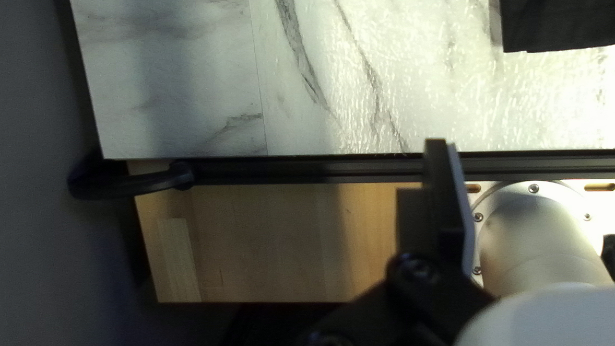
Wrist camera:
Prompt: the surface at x=332, y=197 or the surface at x=336, y=321 nearer to camera
Response: The surface at x=336, y=321

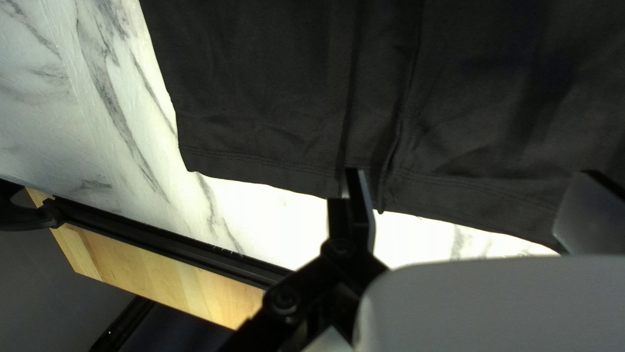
Prompt: the surface at x=207, y=67 or the surface at x=268, y=264 nearer to camera
Response: The surface at x=207, y=67

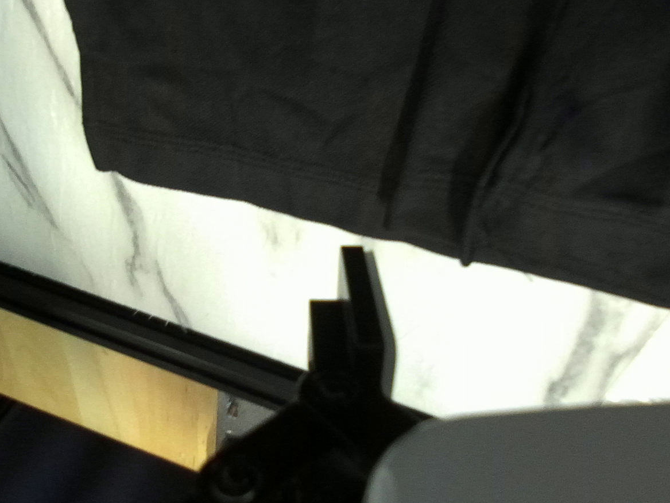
Prompt: the surface at x=145, y=402 or the surface at x=125, y=192 nearer to camera
Response: The surface at x=125, y=192

